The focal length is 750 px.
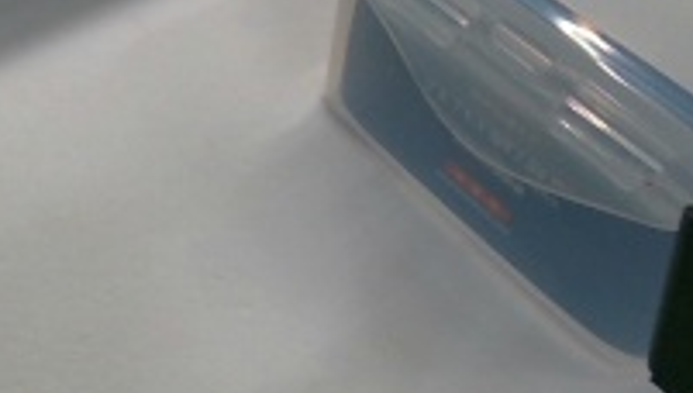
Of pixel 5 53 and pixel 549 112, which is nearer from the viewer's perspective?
pixel 549 112

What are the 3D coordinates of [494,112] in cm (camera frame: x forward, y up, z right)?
(15.2, 1.6, 2.8)

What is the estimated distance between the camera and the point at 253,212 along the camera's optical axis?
186mm

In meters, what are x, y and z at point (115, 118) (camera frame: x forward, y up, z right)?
(0.197, 0.021, -0.062)

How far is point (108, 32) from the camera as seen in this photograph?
21.7 cm

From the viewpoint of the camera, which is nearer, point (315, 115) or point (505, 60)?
point (505, 60)

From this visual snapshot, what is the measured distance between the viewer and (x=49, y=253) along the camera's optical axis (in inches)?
6.63

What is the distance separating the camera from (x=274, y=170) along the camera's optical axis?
19.4 centimetres

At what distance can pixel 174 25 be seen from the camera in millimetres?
223

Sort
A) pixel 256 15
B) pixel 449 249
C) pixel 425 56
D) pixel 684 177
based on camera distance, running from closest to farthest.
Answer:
1. pixel 684 177
2. pixel 425 56
3. pixel 449 249
4. pixel 256 15

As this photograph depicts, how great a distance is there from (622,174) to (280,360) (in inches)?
3.04

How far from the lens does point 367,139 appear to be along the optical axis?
8.05 inches

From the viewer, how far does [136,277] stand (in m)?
0.168

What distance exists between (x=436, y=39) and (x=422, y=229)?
5.4 centimetres

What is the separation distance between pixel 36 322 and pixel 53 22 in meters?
0.100

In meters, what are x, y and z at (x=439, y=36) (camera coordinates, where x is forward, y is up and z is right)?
(0.152, 0.031, 0.017)

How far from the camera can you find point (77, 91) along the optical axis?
0.201 m

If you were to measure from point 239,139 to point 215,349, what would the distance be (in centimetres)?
6.2

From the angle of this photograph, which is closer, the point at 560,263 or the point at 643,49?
the point at 643,49

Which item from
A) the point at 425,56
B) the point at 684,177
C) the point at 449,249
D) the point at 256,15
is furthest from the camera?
the point at 256,15

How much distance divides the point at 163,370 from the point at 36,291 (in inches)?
1.40

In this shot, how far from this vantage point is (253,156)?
197 millimetres

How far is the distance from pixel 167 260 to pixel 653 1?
0.113m
